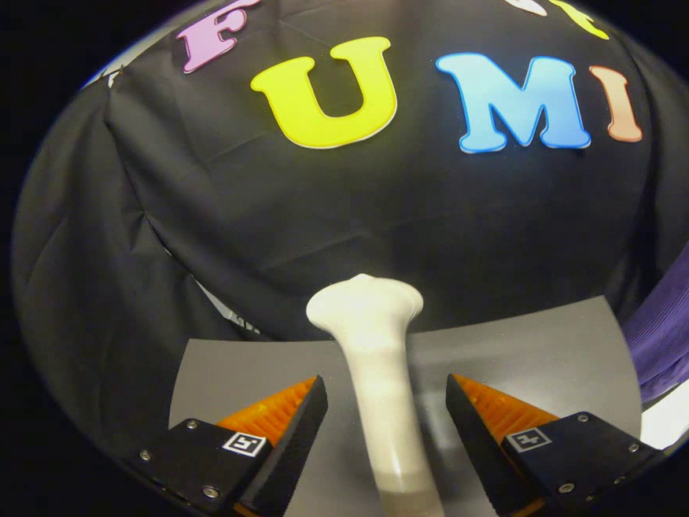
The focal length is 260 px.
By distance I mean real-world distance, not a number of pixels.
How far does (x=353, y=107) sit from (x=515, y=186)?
448mm

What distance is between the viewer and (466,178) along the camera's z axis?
544 millimetres

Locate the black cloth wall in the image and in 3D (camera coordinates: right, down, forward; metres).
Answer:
[375, 208], at (0.074, -0.142, 0.626)

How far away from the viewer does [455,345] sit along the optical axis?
20.5cm

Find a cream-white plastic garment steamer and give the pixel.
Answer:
(379,389)

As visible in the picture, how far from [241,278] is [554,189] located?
3.104 feet

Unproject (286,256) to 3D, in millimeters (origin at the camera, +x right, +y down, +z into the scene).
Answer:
(-163, -6, 713)

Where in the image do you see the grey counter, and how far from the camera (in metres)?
[564,350], 0.155 metres

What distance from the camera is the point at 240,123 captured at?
0.480m

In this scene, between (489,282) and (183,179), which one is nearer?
(183,179)

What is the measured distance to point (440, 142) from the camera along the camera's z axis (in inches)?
19.72

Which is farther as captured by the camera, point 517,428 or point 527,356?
point 527,356

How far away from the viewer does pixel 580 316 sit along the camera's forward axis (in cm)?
17.1

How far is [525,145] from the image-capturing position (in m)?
0.444

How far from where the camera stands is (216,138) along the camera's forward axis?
494 millimetres

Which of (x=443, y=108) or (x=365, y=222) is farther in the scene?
(x=365, y=222)

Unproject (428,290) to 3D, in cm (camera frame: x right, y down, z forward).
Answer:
(26.3, 11.6, 77.6)

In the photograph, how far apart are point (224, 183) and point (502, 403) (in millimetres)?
677

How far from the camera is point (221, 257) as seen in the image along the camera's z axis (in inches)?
27.78

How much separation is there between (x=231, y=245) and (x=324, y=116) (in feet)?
1.486
